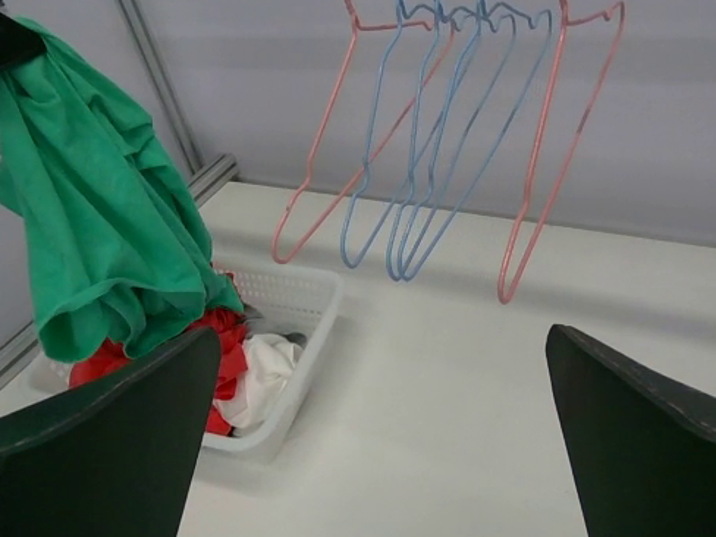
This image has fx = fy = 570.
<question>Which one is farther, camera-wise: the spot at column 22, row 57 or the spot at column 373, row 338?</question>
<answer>The farther one is the spot at column 373, row 338.</answer>
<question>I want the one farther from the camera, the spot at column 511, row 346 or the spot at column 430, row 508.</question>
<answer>The spot at column 511, row 346 is further away.</answer>
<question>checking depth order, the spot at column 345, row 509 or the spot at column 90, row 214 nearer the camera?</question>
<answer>The spot at column 90, row 214, it seems.</answer>
